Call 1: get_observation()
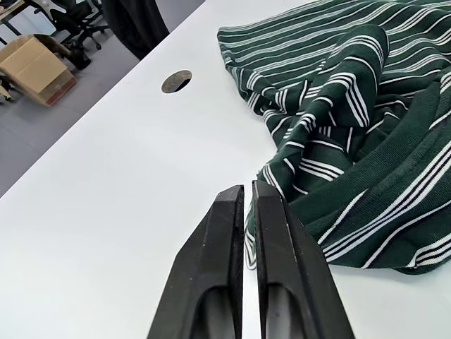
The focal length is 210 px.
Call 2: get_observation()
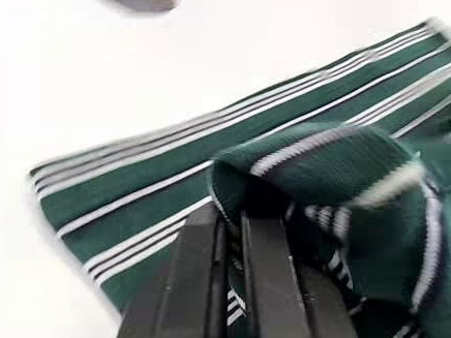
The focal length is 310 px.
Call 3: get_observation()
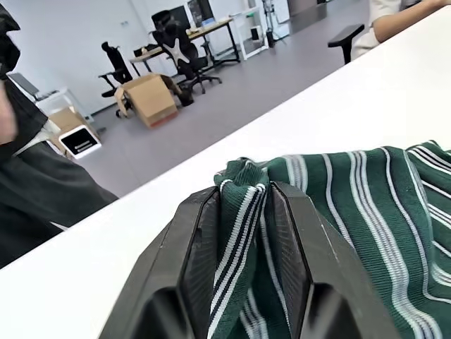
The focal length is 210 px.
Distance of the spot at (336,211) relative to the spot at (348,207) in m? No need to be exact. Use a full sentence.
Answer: From the spot at (348,207) to the spot at (336,211) it is 0.01 meters.
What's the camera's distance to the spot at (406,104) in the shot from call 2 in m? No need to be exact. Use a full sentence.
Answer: Judging by eye, the spot at (406,104) in the shot from call 2 is 0.24 meters from the camera.
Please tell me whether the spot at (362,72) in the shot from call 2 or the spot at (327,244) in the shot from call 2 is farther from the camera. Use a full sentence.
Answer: Between the spot at (362,72) in the shot from call 2 and the spot at (327,244) in the shot from call 2, the one lying at greater depth is the spot at (362,72) in the shot from call 2.
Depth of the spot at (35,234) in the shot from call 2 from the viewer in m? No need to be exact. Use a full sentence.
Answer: The spot at (35,234) in the shot from call 2 lies at roughly 0.13 meters from the camera.
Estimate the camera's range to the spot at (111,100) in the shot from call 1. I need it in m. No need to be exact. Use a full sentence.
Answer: Relative to the camera, the spot at (111,100) in the shot from call 1 sits at a depth of 0.38 meters.
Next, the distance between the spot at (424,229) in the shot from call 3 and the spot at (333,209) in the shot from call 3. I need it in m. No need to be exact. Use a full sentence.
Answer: The distance of the spot at (424,229) in the shot from call 3 from the spot at (333,209) in the shot from call 3 is about 0.05 meters.
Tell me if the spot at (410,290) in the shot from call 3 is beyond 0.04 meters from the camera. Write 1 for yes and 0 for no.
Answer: 1
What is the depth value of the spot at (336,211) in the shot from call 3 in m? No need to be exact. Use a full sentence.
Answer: The distance from the camera to the spot at (336,211) in the shot from call 3 is 0.12 meters.
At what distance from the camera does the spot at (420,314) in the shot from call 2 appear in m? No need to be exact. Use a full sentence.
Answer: The camera depth at the spot at (420,314) in the shot from call 2 is 0.08 meters.
